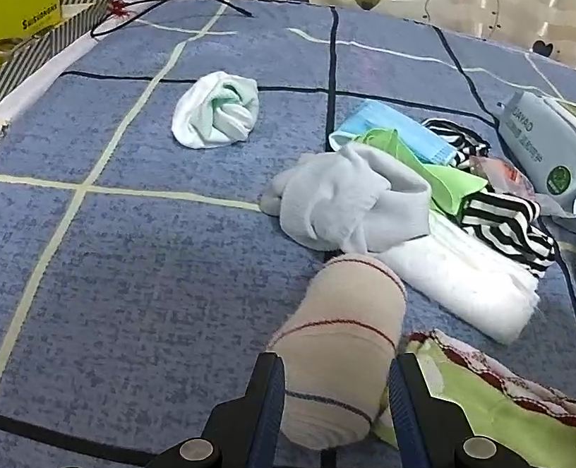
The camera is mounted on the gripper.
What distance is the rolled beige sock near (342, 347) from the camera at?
~16.0 cm
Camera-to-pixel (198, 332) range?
~20.5 cm
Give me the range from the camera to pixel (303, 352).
~15.9 cm
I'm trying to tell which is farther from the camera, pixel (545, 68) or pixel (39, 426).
pixel (545, 68)
